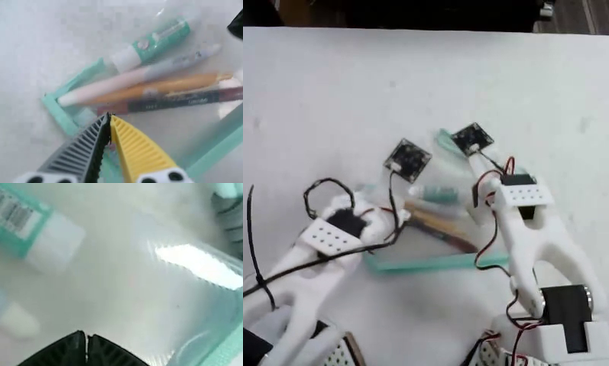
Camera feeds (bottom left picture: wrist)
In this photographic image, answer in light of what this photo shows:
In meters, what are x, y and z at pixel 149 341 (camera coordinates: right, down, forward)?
(0.013, 0.031, 0.163)

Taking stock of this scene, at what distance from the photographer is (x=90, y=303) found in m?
0.155

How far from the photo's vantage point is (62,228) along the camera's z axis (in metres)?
0.129

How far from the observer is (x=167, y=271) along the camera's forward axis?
15.6 centimetres

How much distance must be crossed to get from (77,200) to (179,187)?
4.3cm

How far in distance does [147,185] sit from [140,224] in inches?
0.64

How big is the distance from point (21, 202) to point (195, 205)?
0.236 ft

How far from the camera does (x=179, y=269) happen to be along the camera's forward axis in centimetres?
15.6

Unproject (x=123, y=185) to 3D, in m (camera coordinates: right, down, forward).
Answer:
(0.001, -0.037, 0.145)

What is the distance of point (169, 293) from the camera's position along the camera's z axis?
0.159 meters

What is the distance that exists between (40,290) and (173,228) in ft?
0.209

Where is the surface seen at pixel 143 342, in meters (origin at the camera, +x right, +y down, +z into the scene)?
(0.011, 0.032, 0.163)

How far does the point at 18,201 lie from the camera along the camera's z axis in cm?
12.3

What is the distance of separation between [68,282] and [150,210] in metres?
0.047

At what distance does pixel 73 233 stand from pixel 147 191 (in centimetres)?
3.8

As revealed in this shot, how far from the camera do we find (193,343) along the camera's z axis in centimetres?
16.2

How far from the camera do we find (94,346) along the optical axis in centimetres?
12.1

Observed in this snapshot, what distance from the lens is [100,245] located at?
15.0cm
